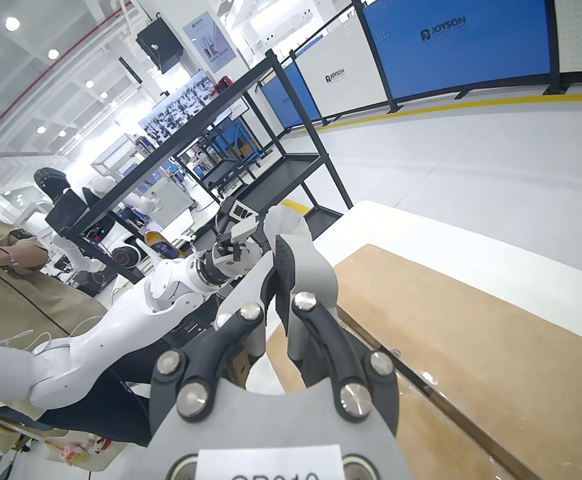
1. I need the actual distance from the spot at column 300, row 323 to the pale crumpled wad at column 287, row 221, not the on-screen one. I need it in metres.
0.063m.
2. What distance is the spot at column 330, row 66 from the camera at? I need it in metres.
2.844m.
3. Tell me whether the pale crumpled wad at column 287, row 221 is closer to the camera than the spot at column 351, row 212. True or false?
True.
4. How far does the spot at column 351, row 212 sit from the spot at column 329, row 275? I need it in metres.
0.658m.
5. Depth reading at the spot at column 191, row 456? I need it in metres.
0.046m.
